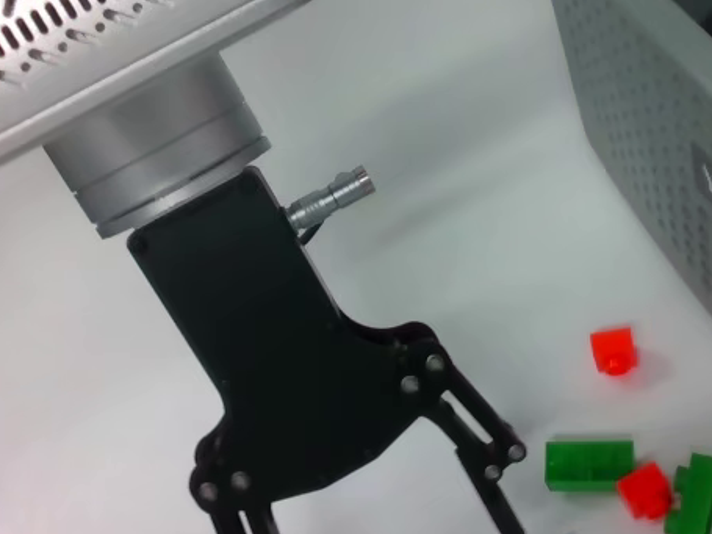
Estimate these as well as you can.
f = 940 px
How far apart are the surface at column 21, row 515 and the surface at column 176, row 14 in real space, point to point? approx 291 millimetres
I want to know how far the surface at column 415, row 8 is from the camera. Depth: 521 millimetres.
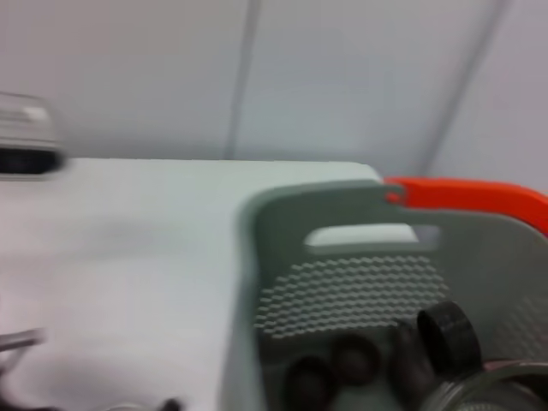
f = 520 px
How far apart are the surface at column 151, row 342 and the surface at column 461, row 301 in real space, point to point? approx 282 millimetres
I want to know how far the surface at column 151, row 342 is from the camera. Depth: 470 millimetres.
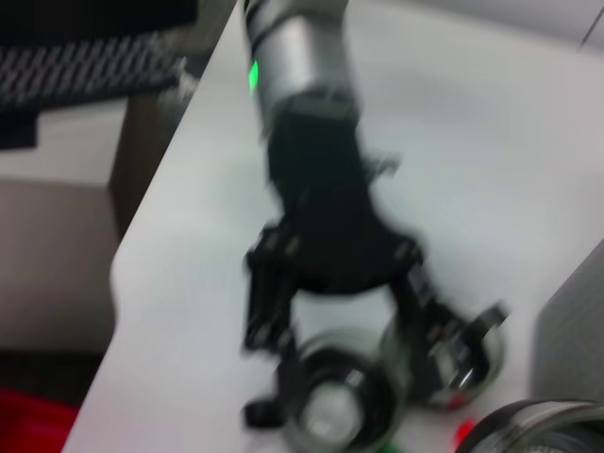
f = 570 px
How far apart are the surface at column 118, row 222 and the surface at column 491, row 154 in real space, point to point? approx 490 millimetres
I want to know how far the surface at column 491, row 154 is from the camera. Depth: 557 millimetres.
